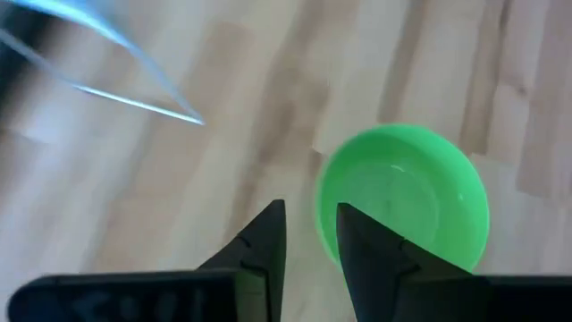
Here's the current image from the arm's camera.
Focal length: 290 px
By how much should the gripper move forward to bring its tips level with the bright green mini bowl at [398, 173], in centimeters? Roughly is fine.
~13 cm

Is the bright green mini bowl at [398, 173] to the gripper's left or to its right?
right

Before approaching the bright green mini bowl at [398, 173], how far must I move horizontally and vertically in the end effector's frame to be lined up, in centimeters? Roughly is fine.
right: 8 cm, down: 4 cm

